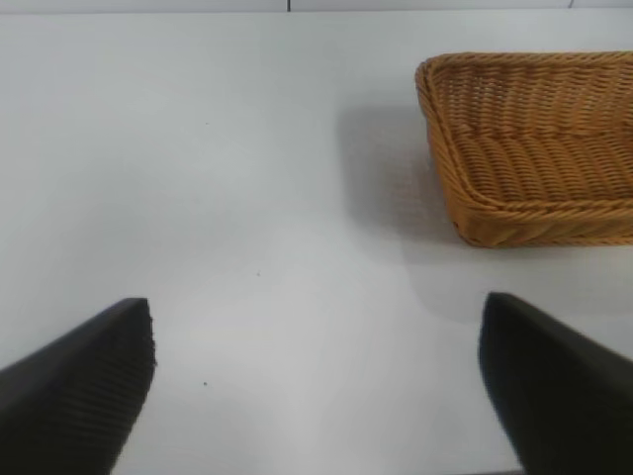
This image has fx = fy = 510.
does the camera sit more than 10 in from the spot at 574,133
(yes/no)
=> yes
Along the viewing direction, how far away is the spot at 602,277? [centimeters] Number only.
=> 44.1
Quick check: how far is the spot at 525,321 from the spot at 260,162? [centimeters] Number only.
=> 42.1
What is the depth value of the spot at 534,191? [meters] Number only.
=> 0.481
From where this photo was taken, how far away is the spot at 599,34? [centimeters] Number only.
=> 67.7
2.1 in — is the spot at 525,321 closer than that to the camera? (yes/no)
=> no
